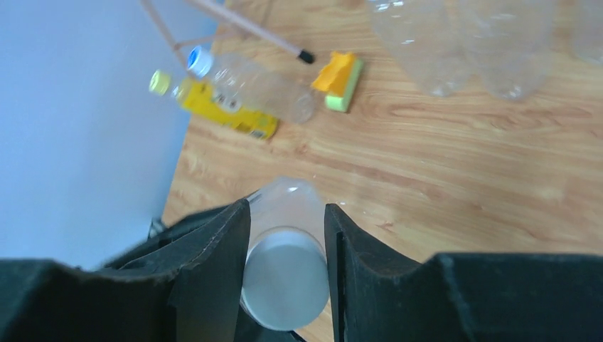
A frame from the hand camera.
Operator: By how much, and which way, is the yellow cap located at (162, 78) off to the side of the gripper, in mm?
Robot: left 189mm
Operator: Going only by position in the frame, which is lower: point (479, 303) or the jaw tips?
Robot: point (479, 303)
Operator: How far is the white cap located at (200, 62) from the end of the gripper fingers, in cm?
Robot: 31.0cm
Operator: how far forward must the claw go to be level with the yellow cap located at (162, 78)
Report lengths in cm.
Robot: 29.3cm
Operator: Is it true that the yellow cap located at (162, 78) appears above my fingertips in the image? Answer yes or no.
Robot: yes
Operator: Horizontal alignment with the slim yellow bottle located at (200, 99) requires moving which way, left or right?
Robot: left
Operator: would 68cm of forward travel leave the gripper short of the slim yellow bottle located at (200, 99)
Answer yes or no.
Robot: no
